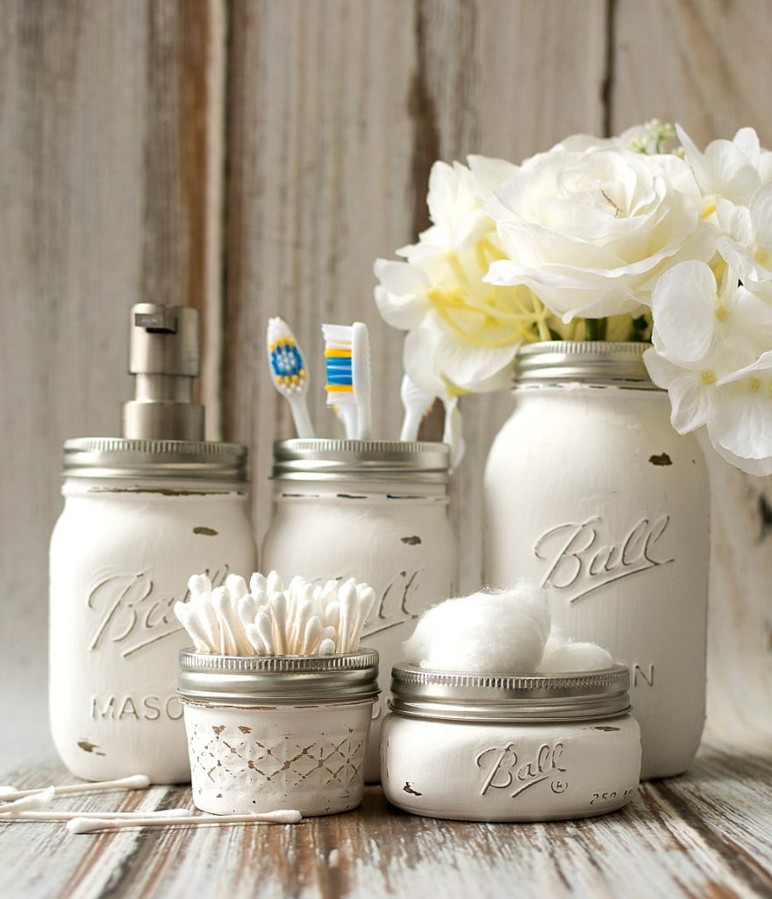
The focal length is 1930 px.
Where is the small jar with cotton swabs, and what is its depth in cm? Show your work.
Location: (277, 694)
Edges: (275, 571), (279, 808)
Apparent span = sqrt((279 - 275)**2 + (808 - 571)**2) = 237 px
Actual span ~ 8.2 cm
Distance = focal length * actual span / apparent span = 1930 * 8.2 / 237 = 66.8 cm
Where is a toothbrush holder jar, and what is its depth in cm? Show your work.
Location: (367, 531)
Edges: (334, 440), (377, 780)
Apparent span = sqrt((377 - 334)**2 + (780 - 440)**2) = 343 px
Actual span ~ 13.3 cm
Distance = focal length * actual span / apparent span = 1930 * 13.3 / 343 = 74.8 cm
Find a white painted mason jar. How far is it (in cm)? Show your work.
Location: (611, 528)
Edges: (549, 345), (686, 765)
Apparent span = sqrt((686 - 549)**2 + (765 - 345)**2) = 442 px
Actual span ~ 17.2 cm
Distance = focal length * actual span / apparent span = 1930 * 17.2 / 442 = 75.1 cm
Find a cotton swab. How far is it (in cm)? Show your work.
Location: (187, 822)
Edges: (67, 825), (302, 816)
Apparent span = sqrt((302 - 67)**2 + (825 - 816)**2) = 235 px
Actual span ~ 8.1 cm
Distance = focal length * actual span / apparent span = 1930 * 8.1 / 235 = 66.5 cm
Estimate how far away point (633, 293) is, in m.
0.74
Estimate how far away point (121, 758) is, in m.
0.75
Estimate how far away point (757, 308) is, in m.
0.72
